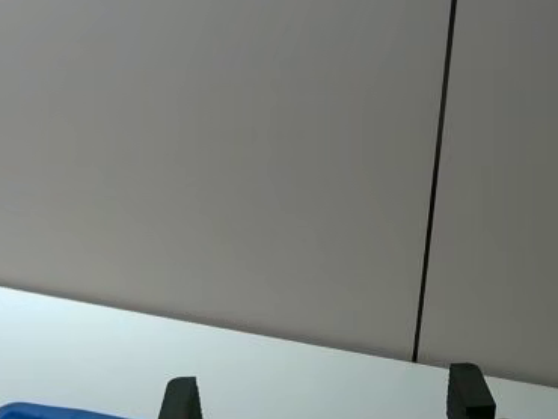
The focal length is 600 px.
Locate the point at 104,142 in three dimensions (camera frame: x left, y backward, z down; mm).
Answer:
(172, -600, -66)

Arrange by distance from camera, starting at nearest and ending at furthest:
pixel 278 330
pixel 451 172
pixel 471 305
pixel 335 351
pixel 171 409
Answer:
pixel 171 409, pixel 451 172, pixel 471 305, pixel 335 351, pixel 278 330

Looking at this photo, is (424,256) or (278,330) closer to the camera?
(424,256)

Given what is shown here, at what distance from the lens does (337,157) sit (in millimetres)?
527

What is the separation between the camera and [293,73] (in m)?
0.515

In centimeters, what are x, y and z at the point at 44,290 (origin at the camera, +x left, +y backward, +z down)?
(26.6, -68.3, 9.3)

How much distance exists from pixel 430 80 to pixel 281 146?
143 mm

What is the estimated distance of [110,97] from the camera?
581mm

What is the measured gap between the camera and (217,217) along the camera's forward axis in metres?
0.586

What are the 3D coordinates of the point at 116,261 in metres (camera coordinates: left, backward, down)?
(0.173, -0.643, 0.056)

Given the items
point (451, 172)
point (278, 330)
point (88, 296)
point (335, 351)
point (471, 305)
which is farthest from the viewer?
point (88, 296)

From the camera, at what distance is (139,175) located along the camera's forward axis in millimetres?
600

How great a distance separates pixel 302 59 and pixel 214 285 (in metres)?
0.246

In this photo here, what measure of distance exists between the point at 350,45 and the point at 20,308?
437 millimetres

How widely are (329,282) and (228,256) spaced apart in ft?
0.346

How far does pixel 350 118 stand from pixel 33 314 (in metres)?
0.387

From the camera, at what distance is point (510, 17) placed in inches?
17.48

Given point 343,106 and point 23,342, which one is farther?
point 23,342

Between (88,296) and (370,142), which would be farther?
(88,296)

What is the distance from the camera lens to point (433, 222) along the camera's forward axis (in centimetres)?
51.8

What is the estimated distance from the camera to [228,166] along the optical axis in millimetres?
565

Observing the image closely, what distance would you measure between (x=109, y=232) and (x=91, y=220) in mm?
23

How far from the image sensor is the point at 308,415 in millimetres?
486
